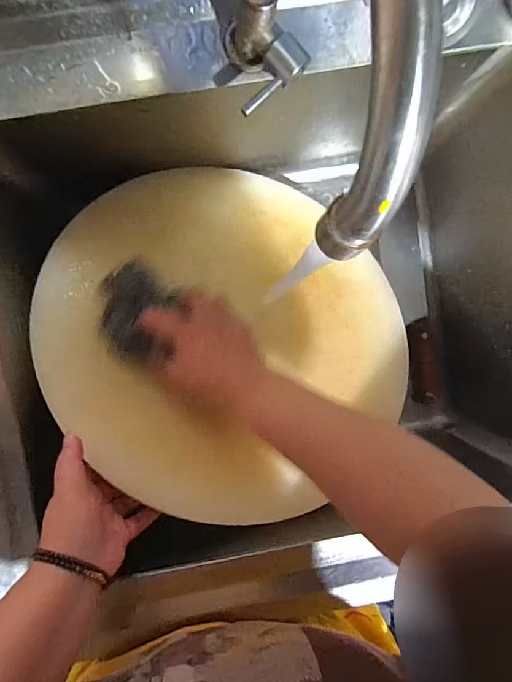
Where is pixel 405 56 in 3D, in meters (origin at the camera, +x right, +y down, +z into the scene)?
(0.039, -0.073, 0.108)

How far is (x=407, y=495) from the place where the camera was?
0.279 meters

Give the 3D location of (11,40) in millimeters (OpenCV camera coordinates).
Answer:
(-198, -244, 340)

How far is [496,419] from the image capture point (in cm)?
51.2

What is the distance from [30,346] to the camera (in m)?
0.403

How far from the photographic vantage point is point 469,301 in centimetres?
53.6

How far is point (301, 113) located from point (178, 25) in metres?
0.218

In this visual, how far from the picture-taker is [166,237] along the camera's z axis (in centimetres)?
47.6

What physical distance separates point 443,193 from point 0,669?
0.644m

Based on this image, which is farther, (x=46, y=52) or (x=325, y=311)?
(x=325, y=311)

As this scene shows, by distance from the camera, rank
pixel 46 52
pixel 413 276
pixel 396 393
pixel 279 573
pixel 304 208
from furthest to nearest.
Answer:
pixel 413 276
pixel 304 208
pixel 396 393
pixel 279 573
pixel 46 52

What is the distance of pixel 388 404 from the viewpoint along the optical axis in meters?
0.476

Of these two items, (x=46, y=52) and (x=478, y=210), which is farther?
(x=478, y=210)

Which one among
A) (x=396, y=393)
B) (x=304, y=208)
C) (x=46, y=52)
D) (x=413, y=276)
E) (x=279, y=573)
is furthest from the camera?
(x=413, y=276)

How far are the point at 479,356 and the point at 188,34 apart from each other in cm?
47.2

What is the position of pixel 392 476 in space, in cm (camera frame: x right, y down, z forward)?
(9.3, 9.2, 28.6)

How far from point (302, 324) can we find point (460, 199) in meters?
0.259

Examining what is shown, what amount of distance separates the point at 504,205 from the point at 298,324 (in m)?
0.253

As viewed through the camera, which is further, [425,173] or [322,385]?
[425,173]

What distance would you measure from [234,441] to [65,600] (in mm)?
180

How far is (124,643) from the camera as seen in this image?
0.364 metres

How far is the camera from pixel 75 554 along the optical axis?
32.3 centimetres

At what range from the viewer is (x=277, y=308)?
1.609ft
